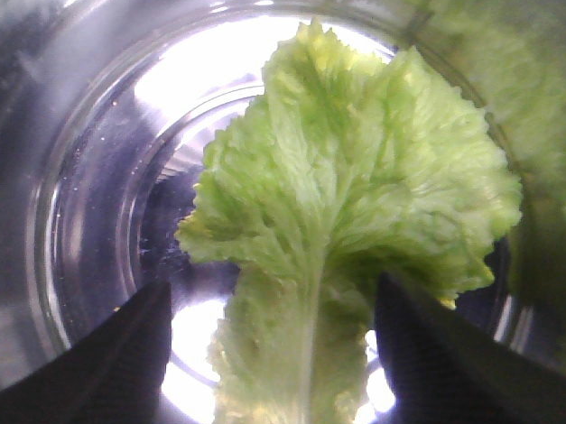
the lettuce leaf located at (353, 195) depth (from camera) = 12.5 centimetres.
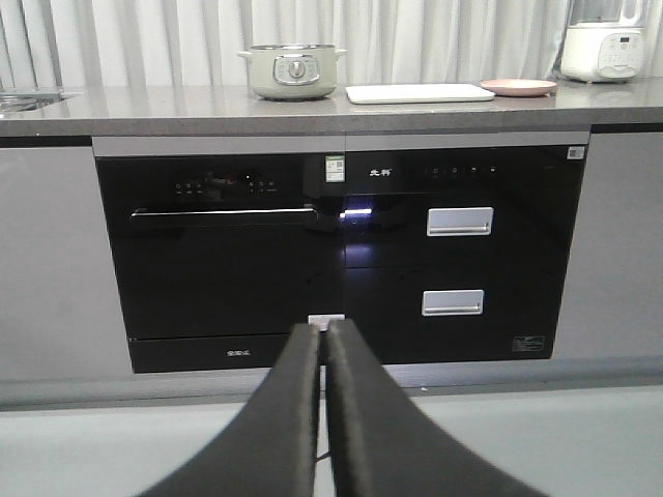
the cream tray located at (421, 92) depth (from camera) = 145.6 centimetres.
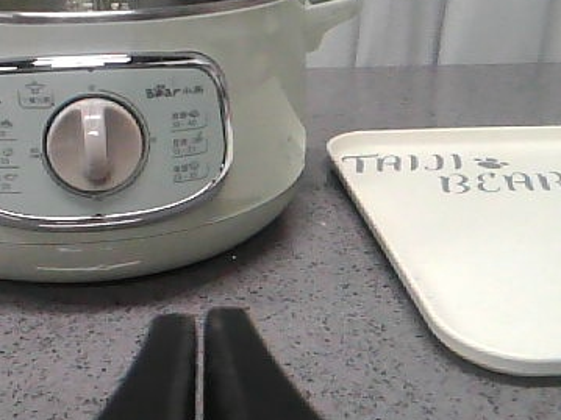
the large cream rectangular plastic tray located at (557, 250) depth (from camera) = 41.7 centimetres.
